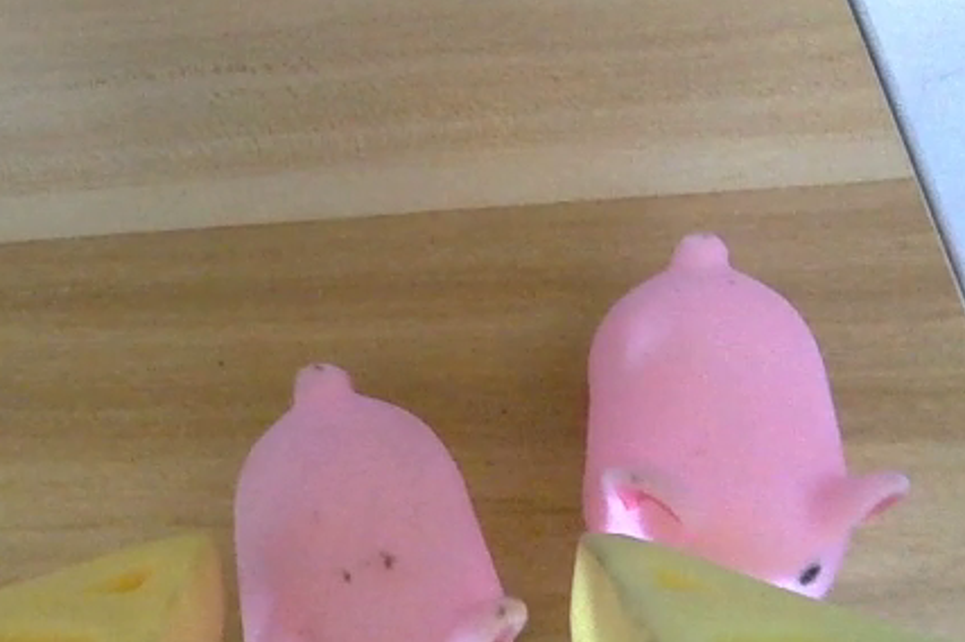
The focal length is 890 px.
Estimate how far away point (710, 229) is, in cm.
14.2
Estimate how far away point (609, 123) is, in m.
0.153
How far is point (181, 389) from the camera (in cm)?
13.5
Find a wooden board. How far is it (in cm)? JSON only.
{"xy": [87, 120], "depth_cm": 16.2}
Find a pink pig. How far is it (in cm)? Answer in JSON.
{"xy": [378, 618], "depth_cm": 9.2}
